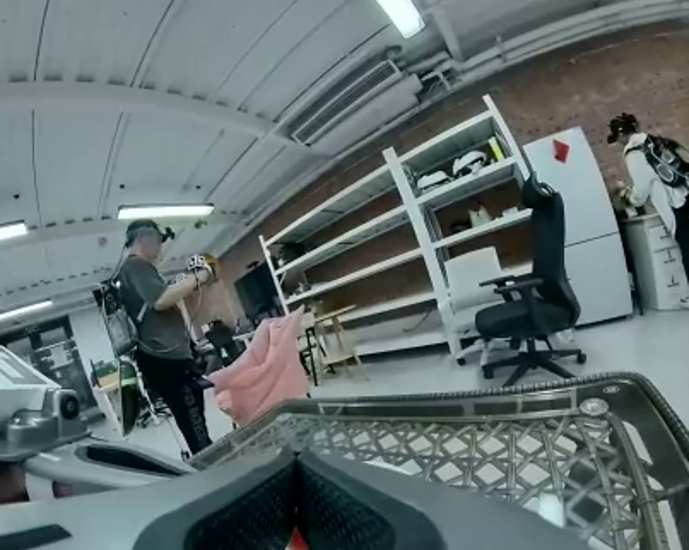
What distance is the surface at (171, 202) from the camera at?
Somewhere near 3.07 meters.
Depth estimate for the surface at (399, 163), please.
Approximately 2.42 meters.
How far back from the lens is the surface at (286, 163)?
Maybe 3.50 meters.
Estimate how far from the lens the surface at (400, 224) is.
Somewhere near 3.09 meters.
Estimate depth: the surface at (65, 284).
Its depth is about 2.98 meters.
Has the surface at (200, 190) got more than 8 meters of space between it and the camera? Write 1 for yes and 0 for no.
0
